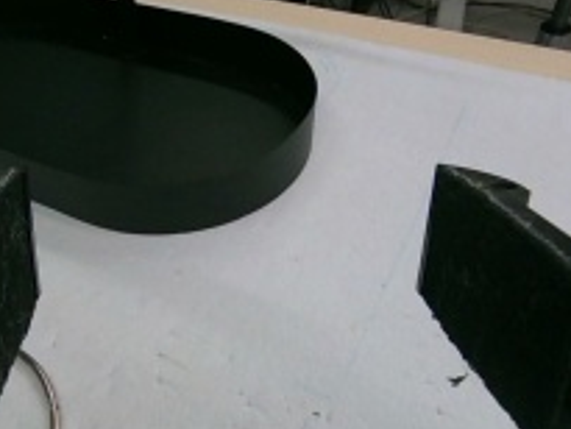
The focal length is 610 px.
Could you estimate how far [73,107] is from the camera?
0.34 m

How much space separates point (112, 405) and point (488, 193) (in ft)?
0.53

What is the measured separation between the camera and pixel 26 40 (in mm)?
406

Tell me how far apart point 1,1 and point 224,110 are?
19.8 cm

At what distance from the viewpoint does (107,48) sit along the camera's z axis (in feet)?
1.29

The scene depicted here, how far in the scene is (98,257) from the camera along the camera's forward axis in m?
0.26

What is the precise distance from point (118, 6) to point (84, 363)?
240 millimetres

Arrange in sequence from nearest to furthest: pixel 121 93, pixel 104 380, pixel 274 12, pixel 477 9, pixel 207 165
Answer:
pixel 104 380, pixel 207 165, pixel 121 93, pixel 274 12, pixel 477 9

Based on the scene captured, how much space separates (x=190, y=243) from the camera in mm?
269

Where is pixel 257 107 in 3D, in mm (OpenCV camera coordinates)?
(-17, -60, 346)

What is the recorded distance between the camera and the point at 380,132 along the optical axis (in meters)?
0.34

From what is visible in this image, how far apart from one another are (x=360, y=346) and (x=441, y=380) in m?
0.03

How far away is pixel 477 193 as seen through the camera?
3.85 inches

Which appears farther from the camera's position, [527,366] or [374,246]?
[374,246]

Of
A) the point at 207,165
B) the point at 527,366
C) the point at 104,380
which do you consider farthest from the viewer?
the point at 207,165

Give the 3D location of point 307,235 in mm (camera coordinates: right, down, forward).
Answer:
(9, 9, 276)

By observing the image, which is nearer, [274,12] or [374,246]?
[374,246]

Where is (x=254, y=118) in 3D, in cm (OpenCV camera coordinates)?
(-1.8, -5.3, 33.9)

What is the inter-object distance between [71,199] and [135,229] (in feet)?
0.11

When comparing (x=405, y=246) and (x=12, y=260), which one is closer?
(x=12, y=260)

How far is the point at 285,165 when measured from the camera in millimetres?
285

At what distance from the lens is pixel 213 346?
229 millimetres

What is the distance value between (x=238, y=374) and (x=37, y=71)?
261 millimetres
